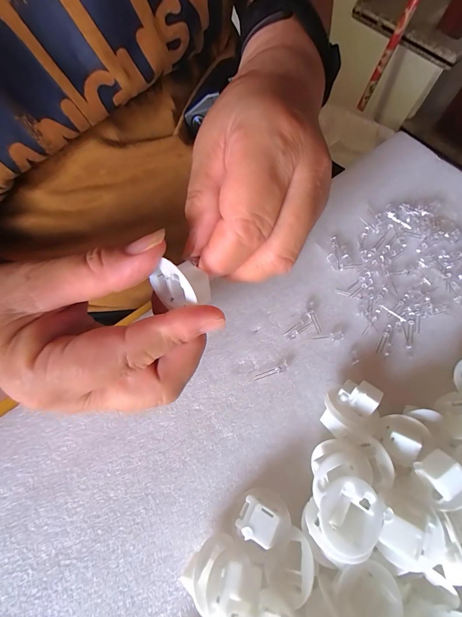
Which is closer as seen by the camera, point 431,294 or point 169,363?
point 169,363

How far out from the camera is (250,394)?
203 millimetres

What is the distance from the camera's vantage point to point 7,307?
0.12 metres

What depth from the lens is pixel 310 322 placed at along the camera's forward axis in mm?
223

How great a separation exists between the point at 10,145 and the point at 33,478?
0.608 ft

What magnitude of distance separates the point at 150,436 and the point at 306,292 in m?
0.15

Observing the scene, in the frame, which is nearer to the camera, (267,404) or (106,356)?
(106,356)

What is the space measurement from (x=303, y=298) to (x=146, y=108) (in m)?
0.17

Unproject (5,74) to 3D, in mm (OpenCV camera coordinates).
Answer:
(-106, -109, 141)

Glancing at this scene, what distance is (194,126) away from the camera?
0.21 meters

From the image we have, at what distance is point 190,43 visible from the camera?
0.584 ft

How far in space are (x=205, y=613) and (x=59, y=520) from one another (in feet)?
0.31

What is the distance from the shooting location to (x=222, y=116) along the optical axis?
0.449 ft

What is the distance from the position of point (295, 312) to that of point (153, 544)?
0.17 meters

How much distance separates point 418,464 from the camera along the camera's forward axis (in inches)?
6.39

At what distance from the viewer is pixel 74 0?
13.7cm

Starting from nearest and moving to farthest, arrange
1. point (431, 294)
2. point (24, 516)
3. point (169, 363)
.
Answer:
point (169, 363), point (24, 516), point (431, 294)

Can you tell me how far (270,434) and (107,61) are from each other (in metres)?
0.23

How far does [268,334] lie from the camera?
221 millimetres

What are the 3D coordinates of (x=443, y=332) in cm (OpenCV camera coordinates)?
(15.8, 1.8, 22.5)

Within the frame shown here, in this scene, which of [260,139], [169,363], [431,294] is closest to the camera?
[260,139]

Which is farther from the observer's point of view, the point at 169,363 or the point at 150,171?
the point at 150,171

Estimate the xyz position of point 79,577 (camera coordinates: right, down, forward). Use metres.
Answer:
(-0.082, 0.144, 0.163)
